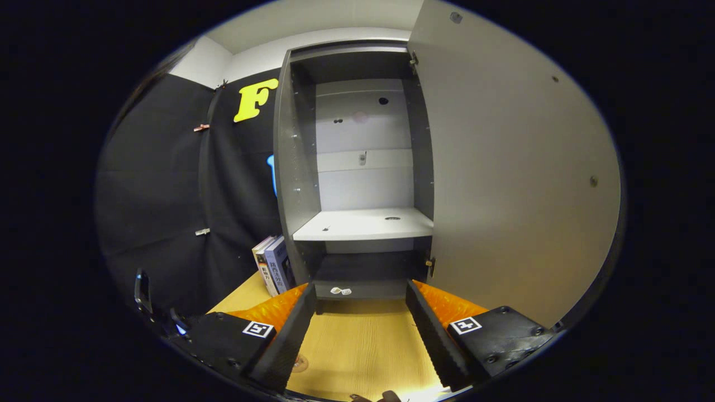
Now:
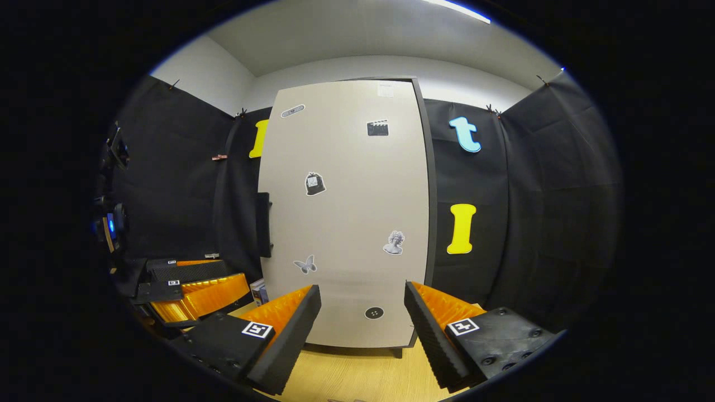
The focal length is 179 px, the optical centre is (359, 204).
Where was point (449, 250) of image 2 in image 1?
hidden
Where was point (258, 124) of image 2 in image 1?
[242, 90]
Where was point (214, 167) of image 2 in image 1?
[197, 137]
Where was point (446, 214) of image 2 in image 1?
hidden
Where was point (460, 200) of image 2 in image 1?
hidden
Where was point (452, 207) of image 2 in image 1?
hidden
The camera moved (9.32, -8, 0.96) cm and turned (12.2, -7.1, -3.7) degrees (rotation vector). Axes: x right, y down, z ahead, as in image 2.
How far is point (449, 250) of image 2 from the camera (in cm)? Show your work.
Same point in image 1: hidden, so can't triangulate
Depth by eye ≈ 87.9 cm
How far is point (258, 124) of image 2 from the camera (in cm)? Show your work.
Same point in image 1: (242, 90)
Lens distortion: too large to triangulate
Depth by eye ≈ 100.6 cm
